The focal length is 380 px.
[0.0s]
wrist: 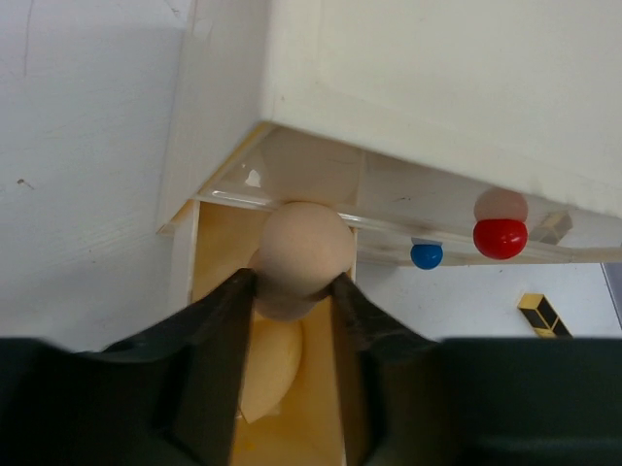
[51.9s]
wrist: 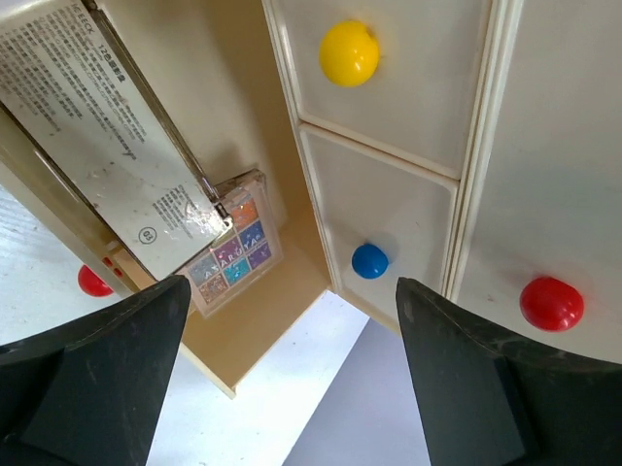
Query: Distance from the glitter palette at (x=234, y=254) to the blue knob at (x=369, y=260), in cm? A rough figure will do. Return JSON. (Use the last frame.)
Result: {"answer_cm": 9}
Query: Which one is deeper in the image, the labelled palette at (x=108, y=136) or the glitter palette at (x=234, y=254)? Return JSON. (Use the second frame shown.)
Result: {"answer": "glitter palette"}
